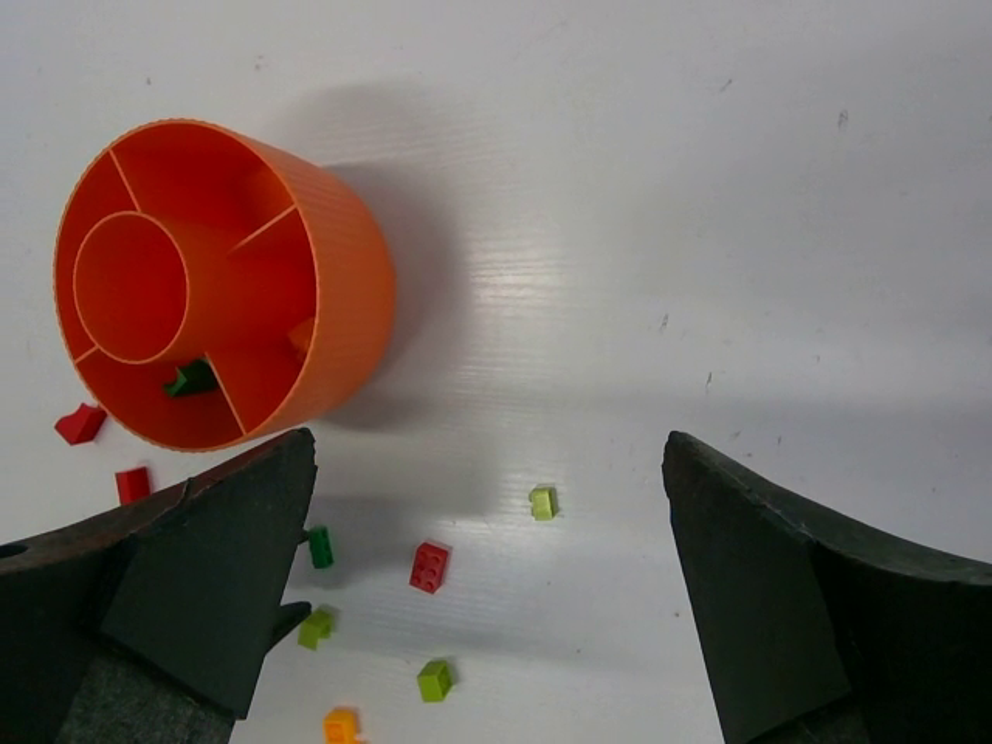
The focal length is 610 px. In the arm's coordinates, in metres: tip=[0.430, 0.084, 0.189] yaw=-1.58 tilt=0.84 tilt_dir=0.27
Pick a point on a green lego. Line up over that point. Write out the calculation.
Green lego: pixel (436, 682)
Spot straight below the gripper: (601, 380)
Offset right in the picture ≈ -0.090 m
Offset up in the picture ≈ -0.173 m
Picture right, in the arm's axes = (cos(yaw), sin(yaw)) = (cos(-1.58), sin(-1.58)) = (-0.009, -1.000)
Picture up, in the arm's axes = (-sin(yaw), cos(yaw)) = (1.000, -0.009)
Move = offset right * picture right + offset up * picture up = -0.090 * (-0.009, -1.000) + (-0.173) * (1.000, -0.009) = (-0.172, 0.092) m
Target = tip + move = (0.430, 0.084) + (-0.172, 0.092) = (0.258, 0.176) m
Distance to move = sqrt((-0.172)^2 + 0.092^2) = 0.195 m
Lined up to begin with (within 0.02 m)? 0.195 >= 0.02, so no
